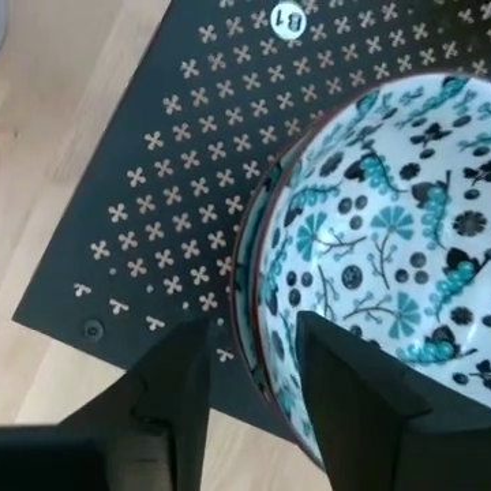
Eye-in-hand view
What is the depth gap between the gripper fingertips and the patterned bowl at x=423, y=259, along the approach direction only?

Estimated 5.8 centimeters.

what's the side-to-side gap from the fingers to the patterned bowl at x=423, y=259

About 7.0 centimeters to the right.

